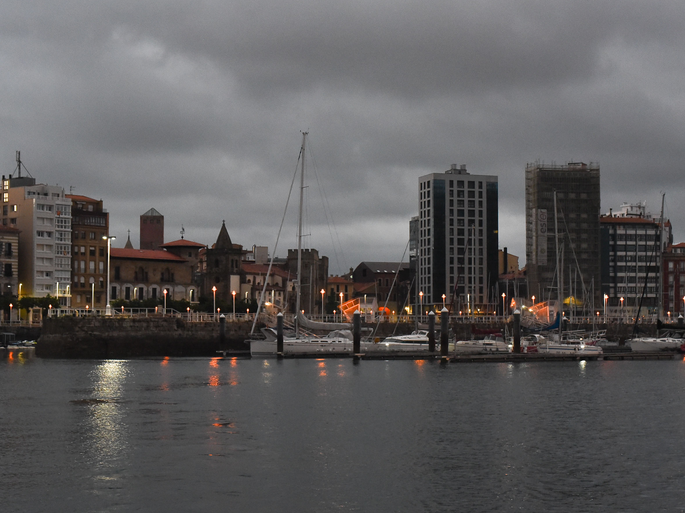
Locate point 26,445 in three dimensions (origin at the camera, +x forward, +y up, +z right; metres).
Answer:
(36.35, -6.55, -10.91)

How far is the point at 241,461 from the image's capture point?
32.5 metres

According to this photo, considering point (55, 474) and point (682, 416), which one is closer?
point (55, 474)

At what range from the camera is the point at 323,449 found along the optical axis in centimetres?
3536

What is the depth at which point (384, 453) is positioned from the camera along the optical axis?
34.3 m

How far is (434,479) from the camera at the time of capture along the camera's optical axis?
29.2 metres

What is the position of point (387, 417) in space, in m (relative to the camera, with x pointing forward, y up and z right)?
(45.22, -7.03, 1.97)

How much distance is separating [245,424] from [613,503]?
20089 millimetres

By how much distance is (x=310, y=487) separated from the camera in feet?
91.9

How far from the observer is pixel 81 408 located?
4927 cm

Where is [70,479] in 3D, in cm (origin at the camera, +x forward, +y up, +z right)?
(2928, -623, -760)

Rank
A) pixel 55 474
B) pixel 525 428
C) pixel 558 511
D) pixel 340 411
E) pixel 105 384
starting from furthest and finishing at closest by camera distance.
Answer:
pixel 105 384
pixel 340 411
pixel 525 428
pixel 55 474
pixel 558 511

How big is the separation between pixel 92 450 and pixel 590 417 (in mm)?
21106

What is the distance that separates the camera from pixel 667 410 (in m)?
47.2

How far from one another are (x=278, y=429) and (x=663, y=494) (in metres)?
18.1

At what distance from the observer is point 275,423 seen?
140 feet

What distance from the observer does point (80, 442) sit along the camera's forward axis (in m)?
36.9

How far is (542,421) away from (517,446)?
8226 mm

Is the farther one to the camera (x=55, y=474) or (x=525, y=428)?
(x=525, y=428)

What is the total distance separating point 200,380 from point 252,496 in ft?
140

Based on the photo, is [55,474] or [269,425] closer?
[55,474]

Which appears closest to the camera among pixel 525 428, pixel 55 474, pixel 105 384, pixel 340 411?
pixel 55 474

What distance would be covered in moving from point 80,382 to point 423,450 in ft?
125
